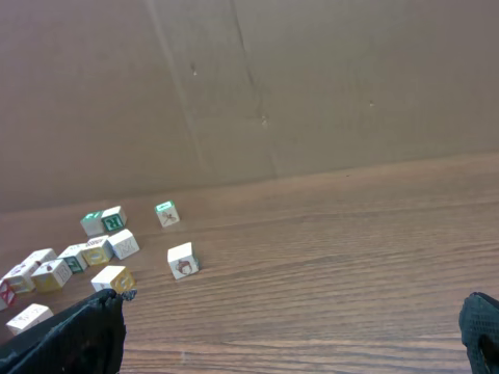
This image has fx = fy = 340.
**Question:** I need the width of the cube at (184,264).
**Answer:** Approximately 3.2 cm

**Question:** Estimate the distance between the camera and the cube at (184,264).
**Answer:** Approximately 42.1 cm

